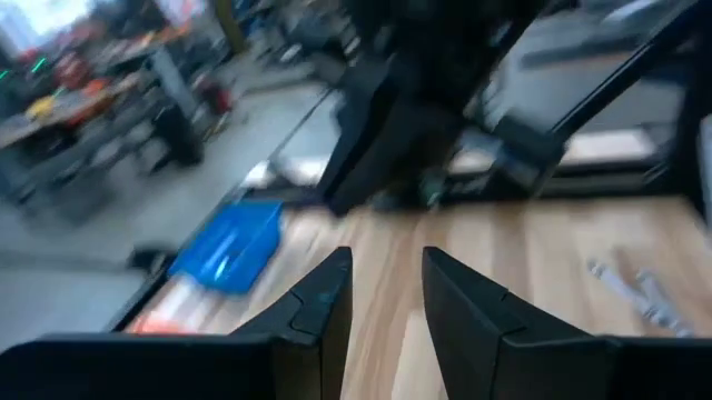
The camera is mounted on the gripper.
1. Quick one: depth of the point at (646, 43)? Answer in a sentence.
Along the camera's viewing axis, the point at (646, 43) is 37.1 centimetres out.
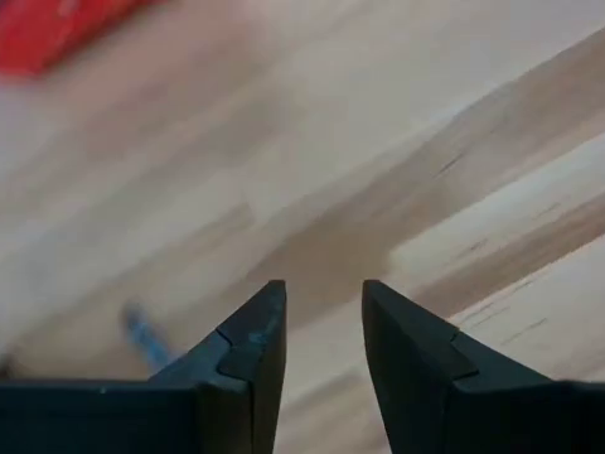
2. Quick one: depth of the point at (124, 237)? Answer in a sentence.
Along the camera's viewing axis, the point at (124, 237) is 20.7 centimetres out.
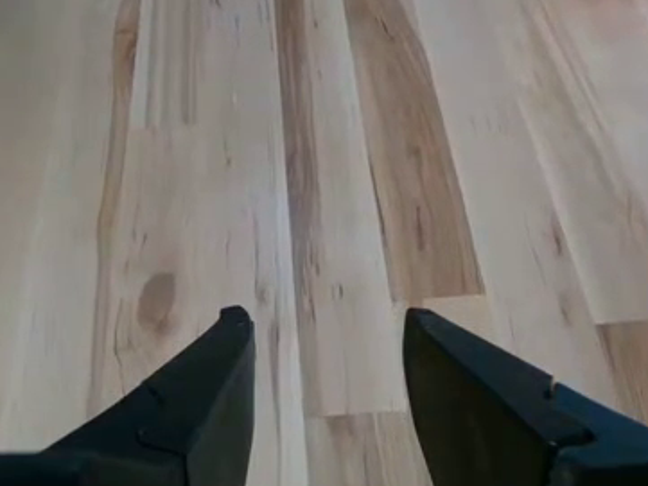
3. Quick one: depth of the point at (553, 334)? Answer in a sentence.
Along the camera's viewing axis, the point at (553, 334) is 26.5 centimetres out.
